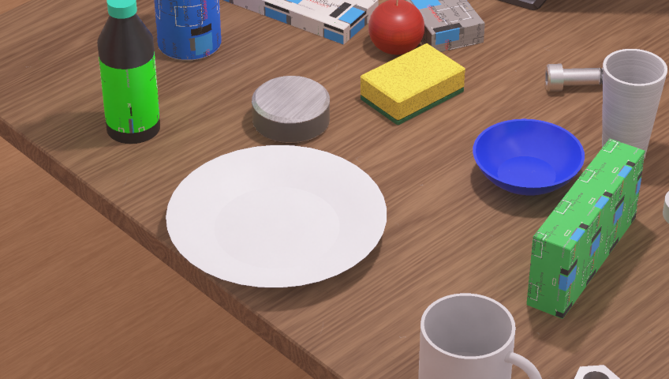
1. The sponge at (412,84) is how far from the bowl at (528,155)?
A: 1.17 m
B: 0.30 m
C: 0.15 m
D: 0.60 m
C
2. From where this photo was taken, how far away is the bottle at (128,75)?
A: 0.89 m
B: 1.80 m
B
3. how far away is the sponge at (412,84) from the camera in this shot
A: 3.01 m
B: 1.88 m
B
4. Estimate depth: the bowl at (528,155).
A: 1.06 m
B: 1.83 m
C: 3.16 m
B
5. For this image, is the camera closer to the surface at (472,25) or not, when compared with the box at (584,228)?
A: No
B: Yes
A
